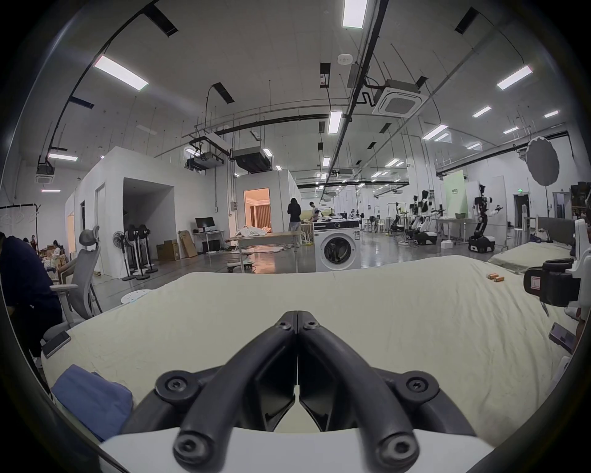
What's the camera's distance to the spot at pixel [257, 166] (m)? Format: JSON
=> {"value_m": 6.38}
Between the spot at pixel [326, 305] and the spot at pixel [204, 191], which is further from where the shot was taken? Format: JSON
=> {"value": "spot at pixel [204, 191]"}
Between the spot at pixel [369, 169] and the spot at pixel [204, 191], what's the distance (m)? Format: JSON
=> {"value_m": 7.95}
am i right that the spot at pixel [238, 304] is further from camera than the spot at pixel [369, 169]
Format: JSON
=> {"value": false}
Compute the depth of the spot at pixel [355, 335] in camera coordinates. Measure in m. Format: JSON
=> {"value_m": 0.40}
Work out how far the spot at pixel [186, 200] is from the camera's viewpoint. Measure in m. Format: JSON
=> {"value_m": 5.16}
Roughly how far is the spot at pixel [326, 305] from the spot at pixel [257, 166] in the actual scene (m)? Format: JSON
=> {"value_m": 6.72}
